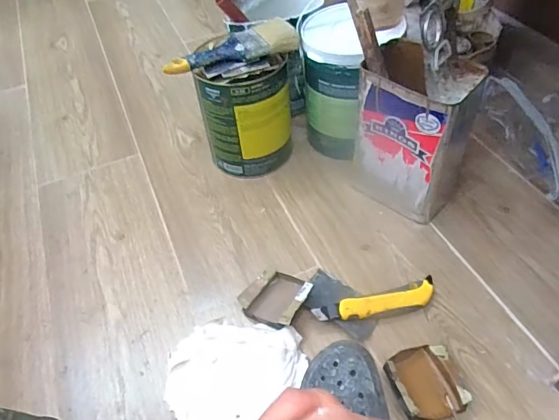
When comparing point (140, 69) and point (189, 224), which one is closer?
point (189, 224)

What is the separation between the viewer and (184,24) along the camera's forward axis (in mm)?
1272

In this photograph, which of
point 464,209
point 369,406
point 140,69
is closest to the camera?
point 369,406

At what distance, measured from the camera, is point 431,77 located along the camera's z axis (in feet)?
1.922

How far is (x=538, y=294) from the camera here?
0.646m

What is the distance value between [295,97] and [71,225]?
1.608ft

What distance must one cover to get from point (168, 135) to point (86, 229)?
265 millimetres

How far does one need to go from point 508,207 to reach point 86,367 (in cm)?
68.9

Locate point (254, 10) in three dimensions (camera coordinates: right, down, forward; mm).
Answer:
(-47, -379, 865)

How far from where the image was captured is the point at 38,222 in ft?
2.671

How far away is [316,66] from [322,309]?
1.270 ft

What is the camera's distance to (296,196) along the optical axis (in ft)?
2.659

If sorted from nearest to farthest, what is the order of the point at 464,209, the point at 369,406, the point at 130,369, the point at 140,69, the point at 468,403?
1. the point at 369,406
2. the point at 468,403
3. the point at 130,369
4. the point at 464,209
5. the point at 140,69

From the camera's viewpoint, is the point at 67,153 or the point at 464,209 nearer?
the point at 464,209

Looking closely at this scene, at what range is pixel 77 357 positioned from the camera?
640 millimetres

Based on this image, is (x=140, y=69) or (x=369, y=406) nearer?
(x=369, y=406)

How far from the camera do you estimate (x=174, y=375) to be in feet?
2.007

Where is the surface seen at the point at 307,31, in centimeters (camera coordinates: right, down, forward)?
(4.7, -29.1, 74.4)

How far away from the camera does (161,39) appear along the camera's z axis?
122.9 centimetres

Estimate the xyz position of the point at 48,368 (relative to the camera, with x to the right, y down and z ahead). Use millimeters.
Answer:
(-321, 221, 635)

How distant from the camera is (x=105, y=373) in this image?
0.620 meters

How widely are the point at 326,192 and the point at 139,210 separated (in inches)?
13.25

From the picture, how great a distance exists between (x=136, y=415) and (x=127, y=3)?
4.007 feet
